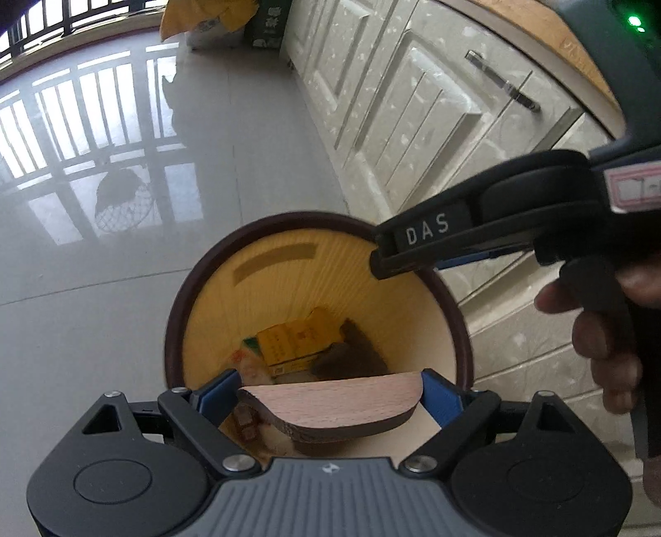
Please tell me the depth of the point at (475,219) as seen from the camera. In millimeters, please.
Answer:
The depth is 78 mm.
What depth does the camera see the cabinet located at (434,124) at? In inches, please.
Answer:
13 in, roughly.
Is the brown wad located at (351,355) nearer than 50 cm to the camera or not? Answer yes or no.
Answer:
Yes
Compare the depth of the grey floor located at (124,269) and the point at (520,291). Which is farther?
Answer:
It's the grey floor located at (124,269).
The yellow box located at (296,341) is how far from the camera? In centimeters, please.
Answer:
Estimated at 37 cm.
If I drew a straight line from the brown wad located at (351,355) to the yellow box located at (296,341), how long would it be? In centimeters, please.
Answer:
~7 cm
